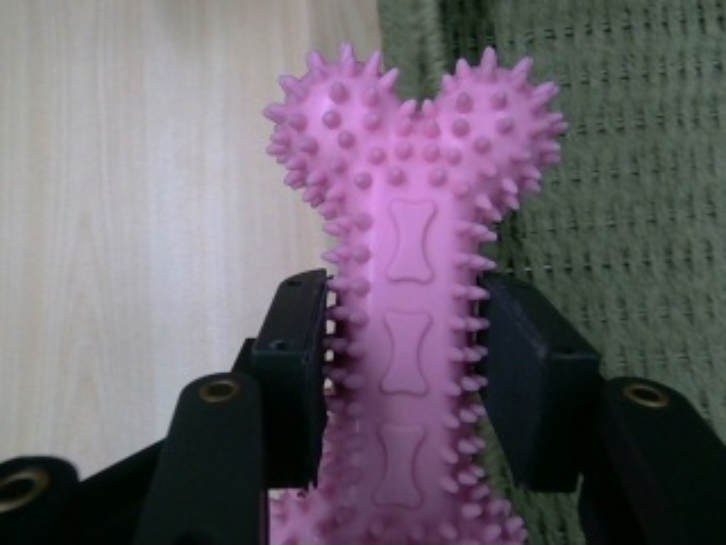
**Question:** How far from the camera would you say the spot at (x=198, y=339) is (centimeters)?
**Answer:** Around 25.9 centimeters.

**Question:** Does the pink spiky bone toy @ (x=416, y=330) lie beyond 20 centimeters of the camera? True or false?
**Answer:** False.

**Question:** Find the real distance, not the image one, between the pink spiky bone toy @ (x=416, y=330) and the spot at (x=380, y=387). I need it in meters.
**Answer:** Around 0.011 meters.

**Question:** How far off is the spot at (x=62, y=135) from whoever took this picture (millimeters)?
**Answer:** Around 279 millimeters.

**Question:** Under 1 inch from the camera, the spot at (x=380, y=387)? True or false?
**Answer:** False.

